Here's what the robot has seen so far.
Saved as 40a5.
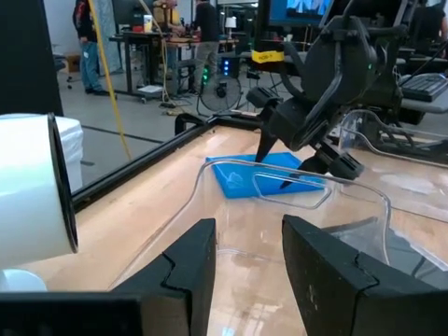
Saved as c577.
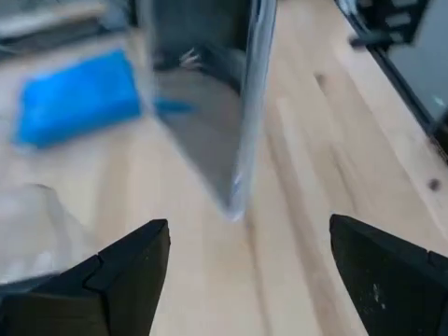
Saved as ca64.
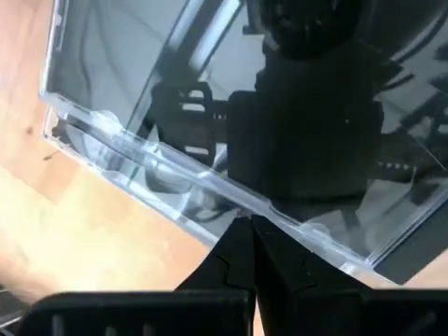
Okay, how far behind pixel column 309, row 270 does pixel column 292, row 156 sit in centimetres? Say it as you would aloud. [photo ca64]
Six centimetres.

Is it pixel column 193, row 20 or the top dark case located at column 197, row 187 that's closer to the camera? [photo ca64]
Pixel column 193, row 20.

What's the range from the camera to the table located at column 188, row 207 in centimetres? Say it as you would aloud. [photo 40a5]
Forty-three centimetres.

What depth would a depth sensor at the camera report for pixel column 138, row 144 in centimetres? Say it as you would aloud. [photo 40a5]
Two hundred seventy-one centimetres.

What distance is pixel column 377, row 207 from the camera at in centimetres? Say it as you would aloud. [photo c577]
Thirty-four centimetres.

